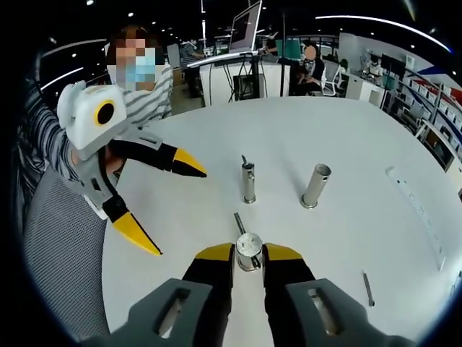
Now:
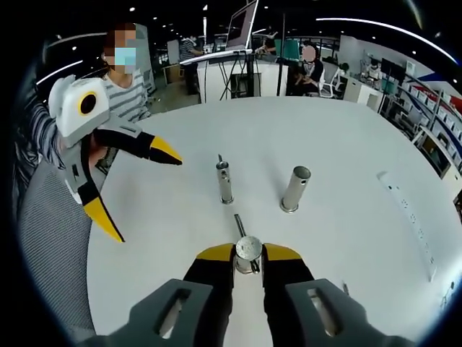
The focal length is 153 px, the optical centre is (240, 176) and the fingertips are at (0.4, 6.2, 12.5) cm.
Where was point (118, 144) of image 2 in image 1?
[136, 156]
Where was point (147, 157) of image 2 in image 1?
[169, 169]
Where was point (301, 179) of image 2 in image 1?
[323, 176]
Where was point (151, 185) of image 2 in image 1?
[169, 190]
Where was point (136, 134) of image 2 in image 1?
[157, 146]
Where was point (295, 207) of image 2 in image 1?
[315, 203]
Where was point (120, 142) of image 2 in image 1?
[139, 154]
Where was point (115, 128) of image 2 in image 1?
[134, 139]
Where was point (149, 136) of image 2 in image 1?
[171, 149]
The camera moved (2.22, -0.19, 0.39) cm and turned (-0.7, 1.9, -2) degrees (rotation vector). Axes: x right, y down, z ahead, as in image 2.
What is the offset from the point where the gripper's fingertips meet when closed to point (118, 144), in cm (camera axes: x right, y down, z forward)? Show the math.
Match in image 1: (136, 156)
Lens distortion: too large to triangulate
Depth by eye ~ 14.6 cm
Right of the camera ~ -15.7 cm
Down from the camera ~ -4.1 cm
Offset = (right, down, depth) - fingertips = (-15.7, -4.1, 14.6) - (0.4, 6.2, 12.5) = (-16.1, -10.3, 2.1) cm
Would the fingertips close on that exact spot? no
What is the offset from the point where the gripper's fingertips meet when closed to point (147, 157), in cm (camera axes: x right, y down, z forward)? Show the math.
Match in image 1: (169, 169)
Lens distortion: too large to triangulate
Depth by eye ~ 16.6 cm
Right of the camera ~ -11.7 cm
Down from the camera ~ -2.4 cm
Offset = (right, down, depth) - fingertips = (-11.7, -2.4, 16.6) - (0.4, 6.2, 12.5) = (-12.1, -8.6, 4.1) cm
Would the fingertips close on that exact spot? no
